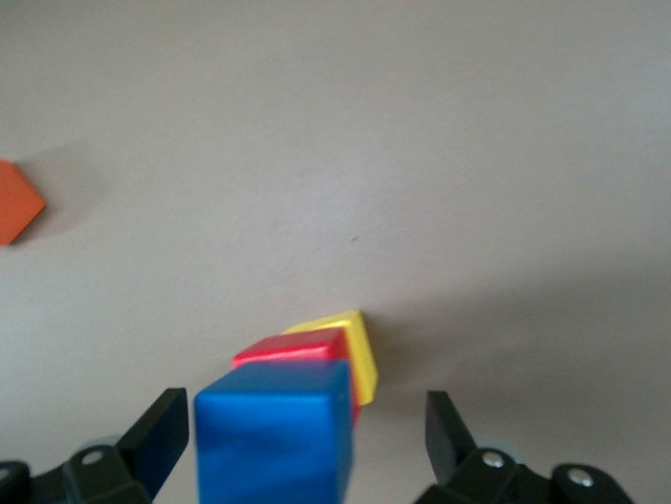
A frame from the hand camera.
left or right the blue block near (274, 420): Left.
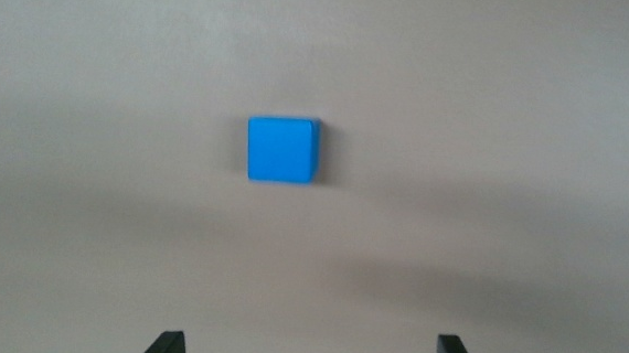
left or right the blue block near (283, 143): Left.
